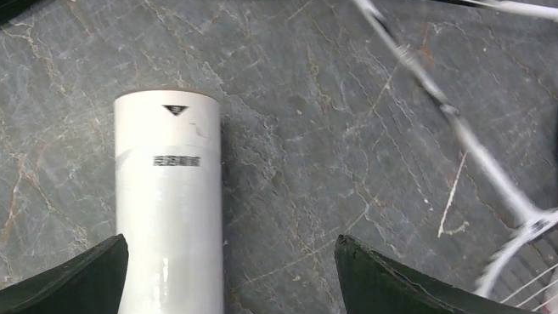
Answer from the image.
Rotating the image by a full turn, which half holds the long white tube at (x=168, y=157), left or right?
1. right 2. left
2
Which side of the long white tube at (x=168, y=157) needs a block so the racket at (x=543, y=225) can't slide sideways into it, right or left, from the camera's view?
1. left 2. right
2
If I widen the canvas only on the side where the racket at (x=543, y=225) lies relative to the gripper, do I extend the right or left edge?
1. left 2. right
2
